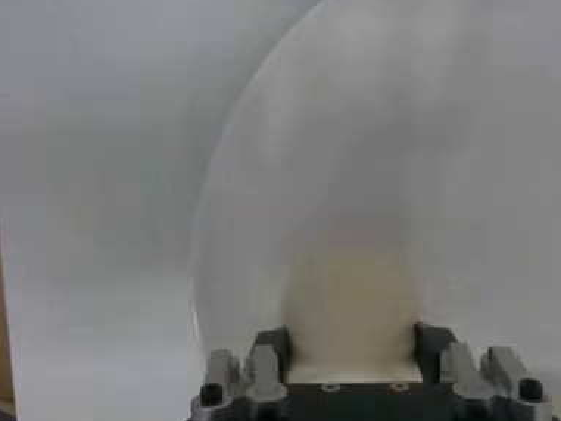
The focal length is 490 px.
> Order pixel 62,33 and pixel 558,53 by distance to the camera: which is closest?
Pixel 558,53.
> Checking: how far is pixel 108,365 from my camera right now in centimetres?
26.1 centimeters.
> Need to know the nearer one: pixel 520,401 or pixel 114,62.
Pixel 520,401.
